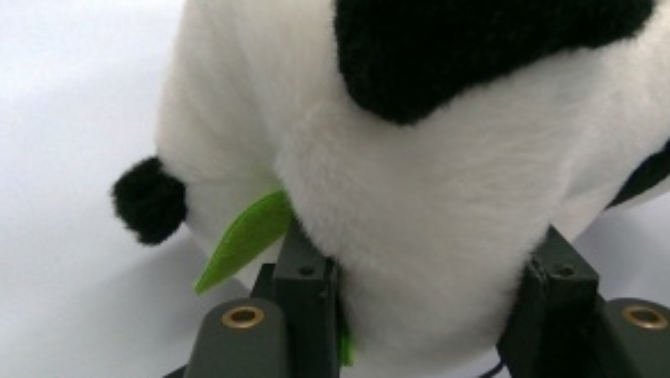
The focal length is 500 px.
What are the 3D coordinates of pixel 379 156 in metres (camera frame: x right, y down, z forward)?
(0.007, -0.005, 0.076)

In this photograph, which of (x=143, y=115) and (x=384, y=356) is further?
(x=143, y=115)

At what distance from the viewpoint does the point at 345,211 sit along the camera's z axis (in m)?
0.081

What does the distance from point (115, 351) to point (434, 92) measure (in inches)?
4.60

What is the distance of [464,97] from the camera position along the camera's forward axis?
86mm

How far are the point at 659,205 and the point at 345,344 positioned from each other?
25.2 centimetres

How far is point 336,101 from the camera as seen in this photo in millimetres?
76

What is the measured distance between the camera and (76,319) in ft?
0.480

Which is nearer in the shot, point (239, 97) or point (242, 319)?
point (242, 319)

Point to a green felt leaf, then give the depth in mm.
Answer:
(244,237), 107 mm

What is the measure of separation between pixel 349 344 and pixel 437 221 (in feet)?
0.099

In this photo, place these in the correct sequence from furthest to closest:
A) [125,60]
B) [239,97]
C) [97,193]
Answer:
[125,60]
[97,193]
[239,97]

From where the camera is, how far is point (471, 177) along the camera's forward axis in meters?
0.079

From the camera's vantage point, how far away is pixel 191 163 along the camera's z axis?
11.1 cm

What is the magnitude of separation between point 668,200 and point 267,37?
0.272 m

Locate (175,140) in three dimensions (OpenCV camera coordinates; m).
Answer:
(-0.034, -0.010, 0.110)

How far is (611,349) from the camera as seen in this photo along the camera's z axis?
0.062 metres

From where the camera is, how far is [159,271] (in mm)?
163
